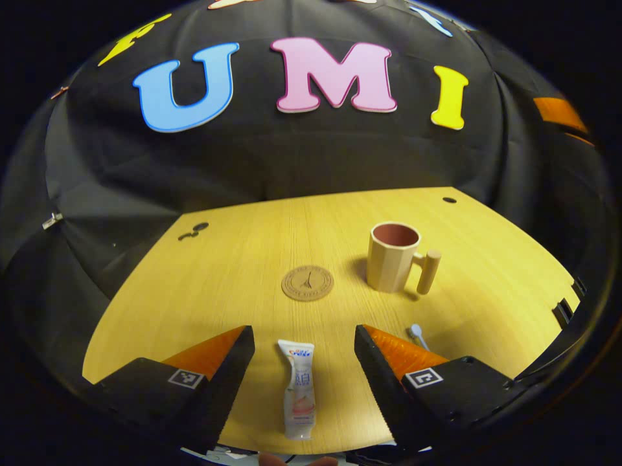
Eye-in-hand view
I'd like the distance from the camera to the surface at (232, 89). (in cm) 40.3 cm
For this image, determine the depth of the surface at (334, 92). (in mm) 455 mm
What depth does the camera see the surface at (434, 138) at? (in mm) 550 mm
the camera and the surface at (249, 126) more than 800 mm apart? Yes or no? no
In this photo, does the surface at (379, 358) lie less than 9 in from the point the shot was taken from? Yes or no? yes
